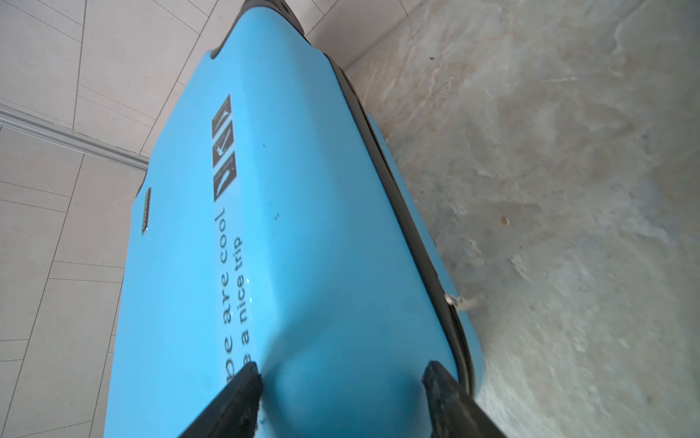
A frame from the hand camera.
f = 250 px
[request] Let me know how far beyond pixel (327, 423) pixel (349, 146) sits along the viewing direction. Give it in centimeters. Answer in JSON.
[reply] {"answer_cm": 6}
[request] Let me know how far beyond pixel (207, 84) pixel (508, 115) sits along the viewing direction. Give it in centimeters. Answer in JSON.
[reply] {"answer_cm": 4}
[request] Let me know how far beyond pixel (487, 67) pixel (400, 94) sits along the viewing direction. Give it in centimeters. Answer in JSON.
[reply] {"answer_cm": 8}
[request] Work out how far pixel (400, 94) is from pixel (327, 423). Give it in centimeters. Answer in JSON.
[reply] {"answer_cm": 37}
